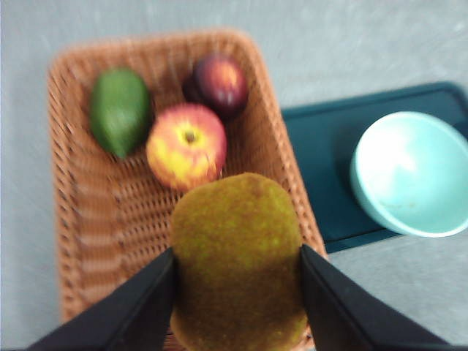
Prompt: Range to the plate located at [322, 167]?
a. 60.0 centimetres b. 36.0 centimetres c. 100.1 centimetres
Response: b

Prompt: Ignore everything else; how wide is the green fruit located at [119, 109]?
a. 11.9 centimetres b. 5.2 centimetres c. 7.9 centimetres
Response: b

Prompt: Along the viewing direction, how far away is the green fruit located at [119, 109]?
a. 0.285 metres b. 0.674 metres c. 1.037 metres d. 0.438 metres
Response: a

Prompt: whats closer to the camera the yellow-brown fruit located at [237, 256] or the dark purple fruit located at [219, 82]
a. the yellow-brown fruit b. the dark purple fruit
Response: a

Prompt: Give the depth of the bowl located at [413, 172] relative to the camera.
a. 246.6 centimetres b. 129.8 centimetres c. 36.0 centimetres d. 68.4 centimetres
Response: c

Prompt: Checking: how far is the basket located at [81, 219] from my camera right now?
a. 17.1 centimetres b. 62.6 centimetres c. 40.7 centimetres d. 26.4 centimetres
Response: d

